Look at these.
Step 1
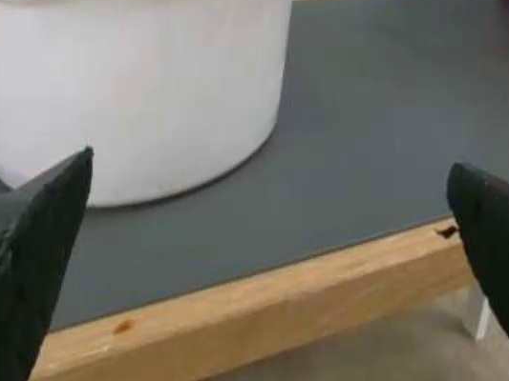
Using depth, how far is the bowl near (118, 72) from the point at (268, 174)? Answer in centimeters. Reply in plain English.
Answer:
The distance separating the bowl near (118, 72) and the point at (268, 174) is roughly 9.6 cm.
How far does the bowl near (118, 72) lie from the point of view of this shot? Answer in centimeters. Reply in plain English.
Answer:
The distance between the lens and the bowl near (118, 72) is 21.0 cm.
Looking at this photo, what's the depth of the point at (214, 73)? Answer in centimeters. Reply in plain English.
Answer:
The range from the camera to the point at (214, 73) is 23.5 cm.
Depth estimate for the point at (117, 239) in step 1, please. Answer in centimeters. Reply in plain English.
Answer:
The distance from the camera to the point at (117, 239) in step 1 is 22.5 cm.
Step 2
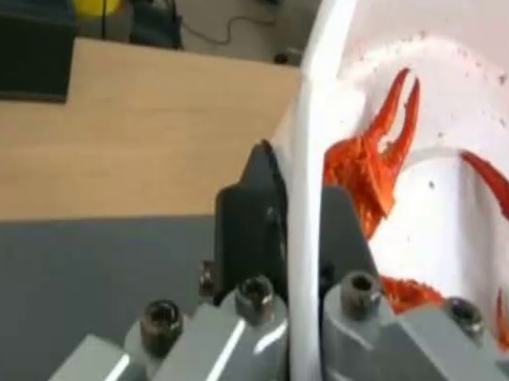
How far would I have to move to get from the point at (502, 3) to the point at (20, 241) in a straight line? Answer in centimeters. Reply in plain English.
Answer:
Measured point to point, the point at (502, 3) and the point at (20, 241) are 41.7 cm apart.
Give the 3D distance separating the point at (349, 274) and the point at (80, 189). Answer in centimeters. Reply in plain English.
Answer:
The direct distance between the point at (349, 274) and the point at (80, 189) works out to 45.2 cm.
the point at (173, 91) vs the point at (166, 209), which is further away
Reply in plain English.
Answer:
Of the point at (173, 91) and the point at (166, 209), the camera is farther from the point at (173, 91).
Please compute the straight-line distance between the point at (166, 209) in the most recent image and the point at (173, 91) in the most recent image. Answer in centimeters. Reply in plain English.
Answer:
The distance from the point at (166, 209) in the most recent image to the point at (173, 91) in the most recent image is 18.8 cm.
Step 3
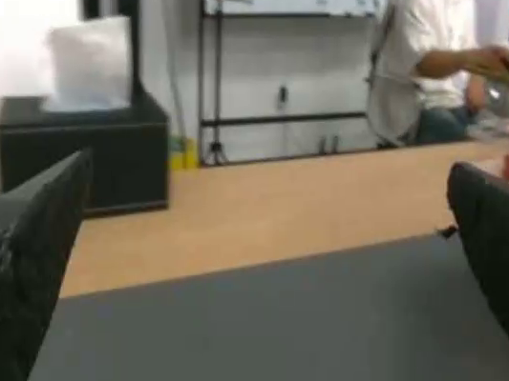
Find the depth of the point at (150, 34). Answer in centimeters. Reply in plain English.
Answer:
Relative to the camera, the point at (150, 34) sits at a depth of 275.5 cm.
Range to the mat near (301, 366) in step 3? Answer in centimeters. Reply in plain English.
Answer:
The distance from the camera to the mat near (301, 366) in step 3 comes out to 38.8 cm.
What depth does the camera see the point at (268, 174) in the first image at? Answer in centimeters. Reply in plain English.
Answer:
From where the picture was taken, the point at (268, 174) in the first image is about 26.6 cm away.
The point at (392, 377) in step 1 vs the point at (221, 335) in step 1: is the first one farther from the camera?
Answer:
yes
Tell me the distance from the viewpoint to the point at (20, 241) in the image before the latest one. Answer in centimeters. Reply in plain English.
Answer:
The point at (20, 241) in the image before the latest one sits 43.5 cm from the camera.
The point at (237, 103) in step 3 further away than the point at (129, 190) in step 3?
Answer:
yes
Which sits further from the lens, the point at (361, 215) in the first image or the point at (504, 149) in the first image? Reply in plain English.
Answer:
Of the point at (504, 149) in the first image and the point at (361, 215) in the first image, the more remote from the camera is the point at (504, 149) in the first image.
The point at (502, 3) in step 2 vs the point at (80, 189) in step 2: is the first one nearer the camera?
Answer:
yes
